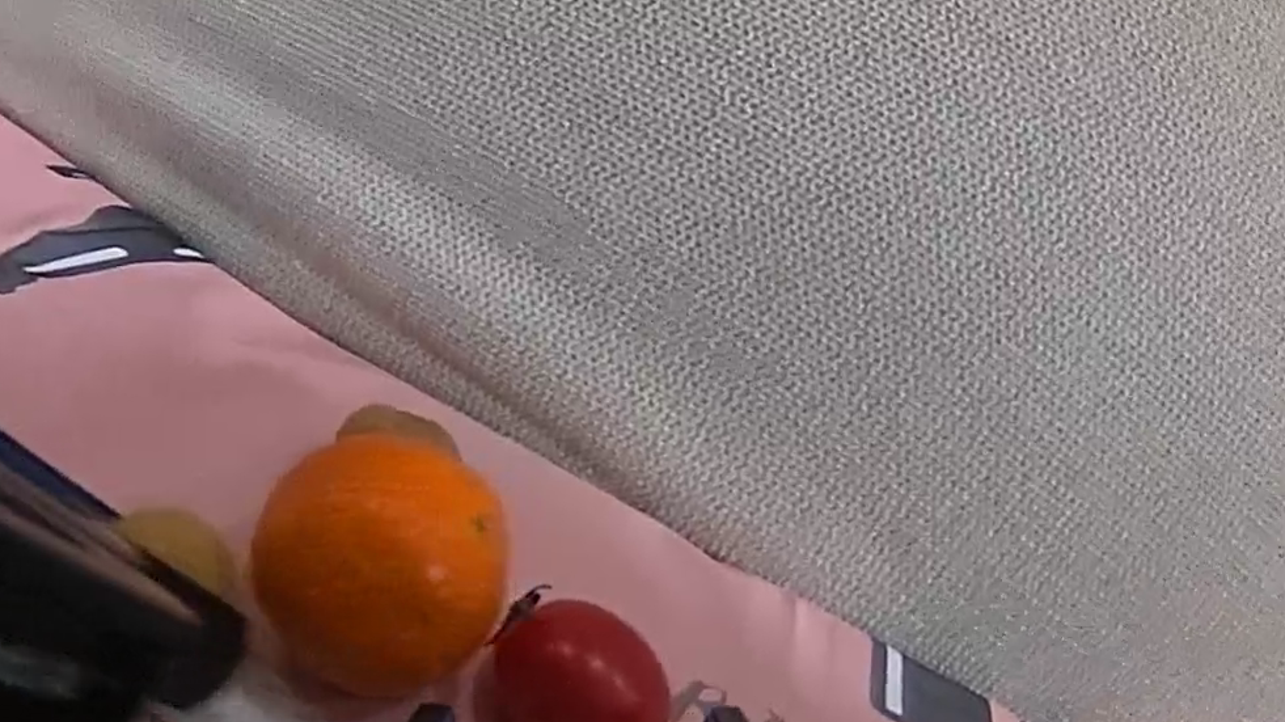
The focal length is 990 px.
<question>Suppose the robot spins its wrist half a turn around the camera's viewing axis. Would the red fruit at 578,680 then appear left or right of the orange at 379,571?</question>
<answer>left</answer>
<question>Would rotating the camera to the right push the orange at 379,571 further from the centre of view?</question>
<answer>yes</answer>
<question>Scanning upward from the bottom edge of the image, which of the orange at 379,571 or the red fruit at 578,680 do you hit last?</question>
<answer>the orange</answer>
